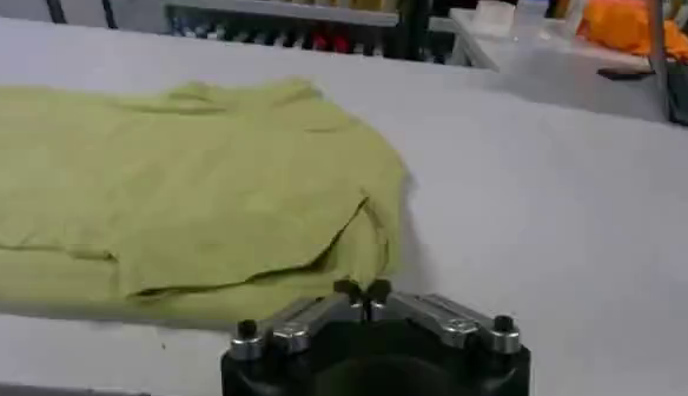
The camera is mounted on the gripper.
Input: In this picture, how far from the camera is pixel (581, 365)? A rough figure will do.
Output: I'd estimate 222 mm.
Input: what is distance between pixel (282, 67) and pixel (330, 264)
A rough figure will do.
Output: The distance is about 413 mm.
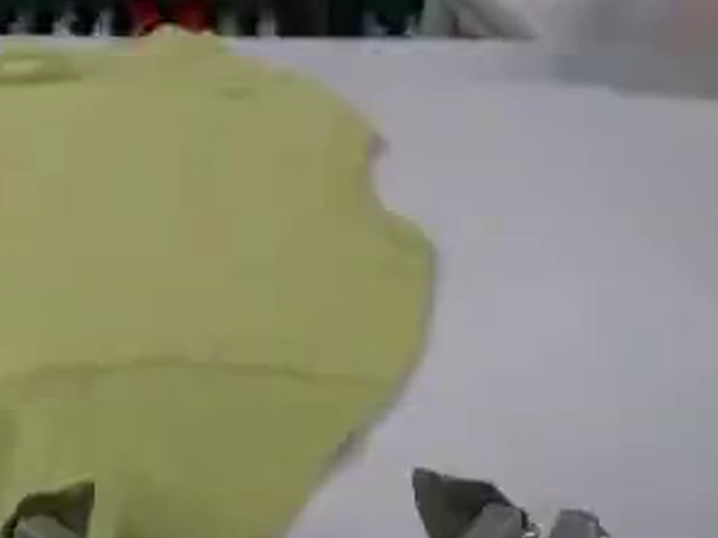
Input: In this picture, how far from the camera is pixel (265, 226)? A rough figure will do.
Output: I'd estimate 398 mm.
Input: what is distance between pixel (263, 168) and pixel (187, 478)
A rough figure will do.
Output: The distance is about 238 mm.
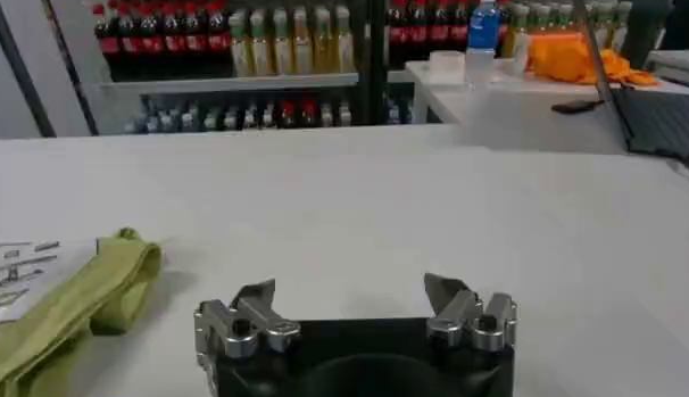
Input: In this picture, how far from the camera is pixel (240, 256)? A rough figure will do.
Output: I'd estimate 368 mm.
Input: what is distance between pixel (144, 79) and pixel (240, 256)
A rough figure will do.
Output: The distance is about 1177 mm.
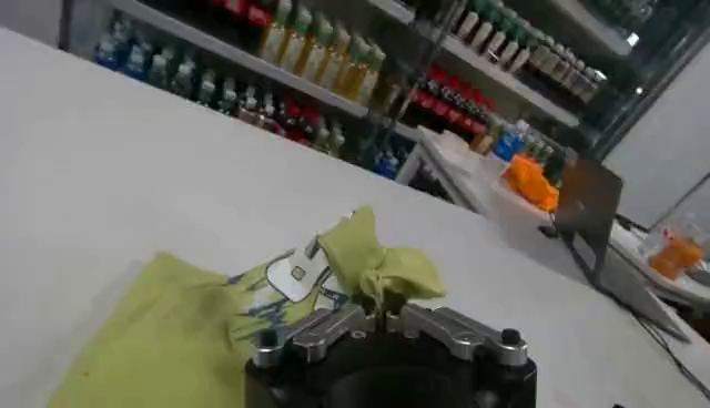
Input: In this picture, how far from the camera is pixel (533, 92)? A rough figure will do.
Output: I'd estimate 1545 mm.
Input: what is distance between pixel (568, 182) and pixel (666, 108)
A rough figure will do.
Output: The distance is about 2436 mm.
